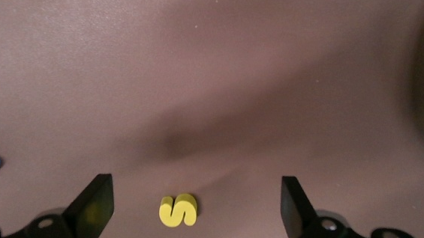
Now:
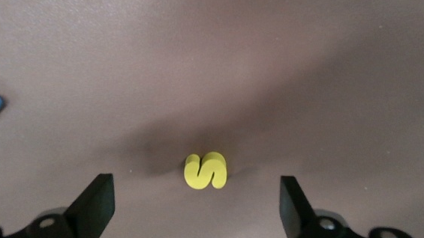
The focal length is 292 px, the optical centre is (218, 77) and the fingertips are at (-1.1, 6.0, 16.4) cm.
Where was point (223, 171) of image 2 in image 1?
[192, 210]
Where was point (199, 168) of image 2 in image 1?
[172, 209]
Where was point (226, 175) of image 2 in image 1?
[195, 213]
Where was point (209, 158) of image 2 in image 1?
[180, 199]
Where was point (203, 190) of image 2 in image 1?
[176, 228]
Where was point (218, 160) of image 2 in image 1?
[188, 201]
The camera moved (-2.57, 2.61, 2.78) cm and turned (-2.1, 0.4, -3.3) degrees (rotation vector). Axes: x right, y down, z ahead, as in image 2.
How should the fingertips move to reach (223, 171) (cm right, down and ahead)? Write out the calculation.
In image 1: (192, 210)
Lens distortion: small
Corrected for the turn = (192, 210) rotated by (2.1, -0.4, 3.3) degrees = (183, 196)
Parallax in x = 183 - 223 = -40 px
Pixels from centre = 183 - 218 = -35 px
Depth = (focal length * move right - pixels from centre * move ahead) / parallax = (292 * (-2.57) - (-35) * 2.78) / (-40) = (-750.44 - (-97.3)) / (-40) = -653.14 / (-40) = 16.3 cm
Right of the camera = (x - centre x) * depth / focal length = (223 - 218) * 16.3 / 292 = 0.3 cm
Down from the camera = (y - centre y) * depth / focal length = (171 - 77) * 16.3 / 292 = 5.2 cm
From the fingertips = (right, down, depth) - fingertips = (0.3, 5.2, 16.3) - (-1.1, 6.0, 16.4) = (1.4, -0.8, -0.1) cm
Between the fingers? yes
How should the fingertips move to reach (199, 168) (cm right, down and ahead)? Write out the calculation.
In image 1: (172, 209)
Lens distortion: small
Corrected for the turn = (172, 209) rotated by (2.1, -0.4, 3.3) degrees = (164, 194)
Parallax in x = 164 - 199 = -35 px
Pixels from centre = 164 - 218 = -54 px
Depth = (focal length * move right - pixels from centre * move ahead) / parallax = (292 * (-2.57) - (-54) * 2.78) / (-35) = (-750.44 - (-150.12)) / (-35) = -600.32 / (-35) = 17.2 cm
Right of the camera = (x - centre x) * depth / focal length = (199 - 218) * 17.2 / 292 = -1.1 cm
Down from the camera = (y - centre y) * depth / focal length = (168 - 77) * 17.2 / 292 = 5.4 cm
From the fingertips = (right, down, depth) - fingertips = (-1.1, 5.4, 17.2) - (-1.1, 6.0, 16.4) = (0.0, -0.6, 0.8) cm
Between the fingers? maybe
